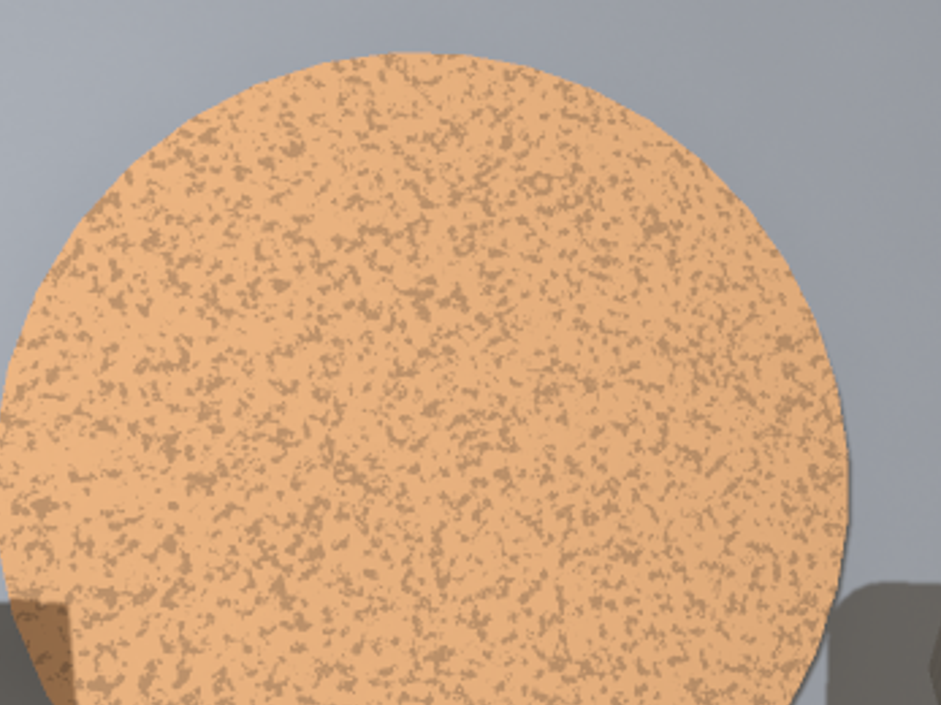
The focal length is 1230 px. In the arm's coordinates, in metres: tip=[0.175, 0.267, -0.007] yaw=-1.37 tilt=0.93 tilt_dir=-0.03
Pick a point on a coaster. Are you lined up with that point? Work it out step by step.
Coaster: at (421, 484)
Spot straight below the gripper: (424, 624)
Error right in the picture ≈ -0.001 m
Error up in the picture ≈ 0.014 m
Picture right, in the arm's axes = (cos(yaw), sin(yaw)) = (cos(-1.37), sin(-1.37)) = (0.199, -0.980)
Picture up, in the arm's axes = (-sin(yaw), cos(yaw)) = (0.980, 0.199)
Move = error right × picture right + error up × picture up = -0.001 × (0.199, -0.980) + 0.014 × (0.980, 0.199) = (0.014, 0.004) m
New position = tip + move = (0.175, 0.267) + (0.014, 0.004) = (0.189, 0.271) m
Length of the move = √(0.014² + 0.004²) = 0.015 m
Lined up (within 0.02 m)? 0.015 < 0.02, so yes
